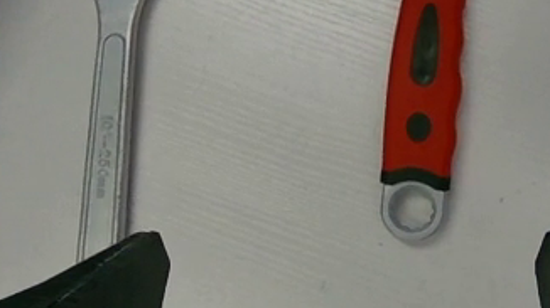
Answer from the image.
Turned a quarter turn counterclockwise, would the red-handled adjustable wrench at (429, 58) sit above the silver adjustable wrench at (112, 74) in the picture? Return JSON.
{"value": "yes"}
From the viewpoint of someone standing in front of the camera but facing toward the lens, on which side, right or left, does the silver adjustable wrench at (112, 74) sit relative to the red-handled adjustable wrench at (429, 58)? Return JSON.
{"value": "right"}
